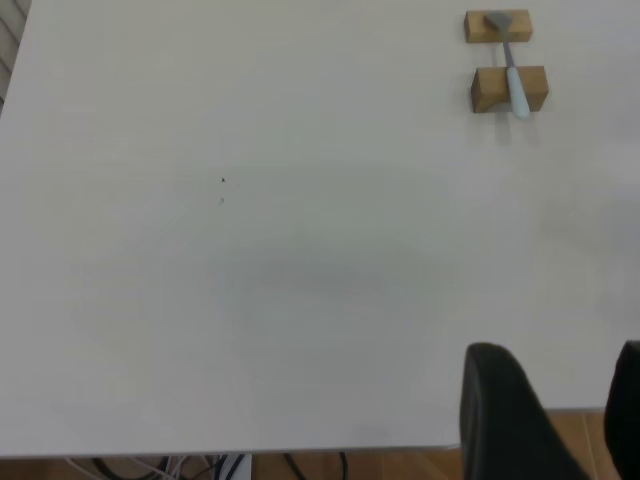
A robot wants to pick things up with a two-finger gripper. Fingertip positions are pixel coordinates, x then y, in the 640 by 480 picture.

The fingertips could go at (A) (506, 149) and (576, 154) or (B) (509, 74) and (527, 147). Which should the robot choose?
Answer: B

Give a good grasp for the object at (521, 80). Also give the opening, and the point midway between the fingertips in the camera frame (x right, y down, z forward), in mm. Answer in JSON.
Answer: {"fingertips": [[466, 109], [551, 103]], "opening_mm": 76, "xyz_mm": [164, -127, 555]}

